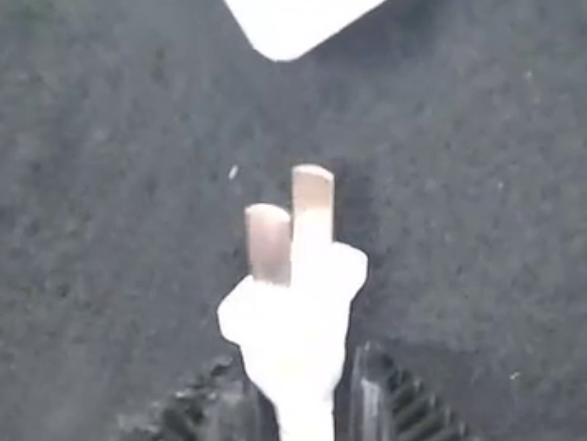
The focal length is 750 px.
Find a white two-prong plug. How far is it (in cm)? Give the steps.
Pixel: (287, 312)
Opposite edges: (218, 310), (346, 333)
Size in pixels = sqrt((346 - 218)^2 + (333 - 310)^2) = 130 px
True size: about 2.0 cm
Depth = focal length * true size / size in pixels = 750 * 2.0 / 130 = 11.5 cm
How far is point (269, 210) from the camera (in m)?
0.11
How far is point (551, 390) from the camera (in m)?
0.13
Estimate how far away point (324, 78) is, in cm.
10.8
